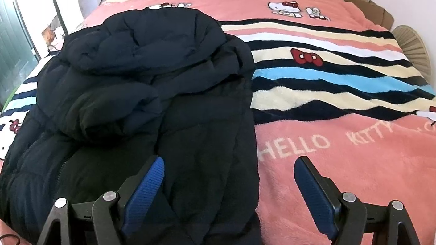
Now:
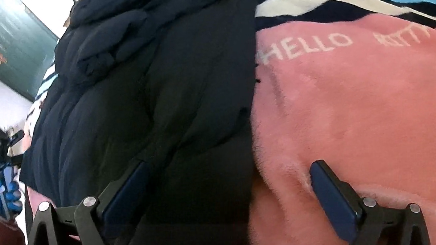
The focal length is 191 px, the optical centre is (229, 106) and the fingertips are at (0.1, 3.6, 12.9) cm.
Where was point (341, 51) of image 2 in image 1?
[321, 153]
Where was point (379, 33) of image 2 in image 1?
[351, 131]
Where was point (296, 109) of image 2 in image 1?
[287, 201]
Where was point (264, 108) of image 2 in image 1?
[262, 199]
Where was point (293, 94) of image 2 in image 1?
[285, 189]
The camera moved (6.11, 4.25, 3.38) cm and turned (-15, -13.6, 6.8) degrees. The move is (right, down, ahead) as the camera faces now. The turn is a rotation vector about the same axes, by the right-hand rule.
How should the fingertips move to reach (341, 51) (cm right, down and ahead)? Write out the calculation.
Same point in image 1: (321, 153)
Lens distortion: too large to triangulate
Depth ≈ 16.0 cm
Right of the camera ≈ 11.1 cm
Down from the camera ≈ -5.5 cm
Offset = (right, down, depth) - fingertips = (11.1, -5.5, 16.0) - (0.1, 3.6, 12.9) = (11.0, -9.1, 3.1) cm
Is that point where the fingertips would close? no
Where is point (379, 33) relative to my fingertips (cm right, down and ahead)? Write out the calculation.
Same point in image 1: (351, 131)
Lens distortion: too large to triangulate
Depth ≈ 16.3 cm
Right of the camera ≈ 18.1 cm
Down from the camera ≈ -8.7 cm
Offset = (right, down, depth) - fingertips = (18.1, -8.7, 16.3) - (0.1, 3.6, 12.9) = (18.0, -12.3, 3.4) cm
Is that point where the fingertips would close? no
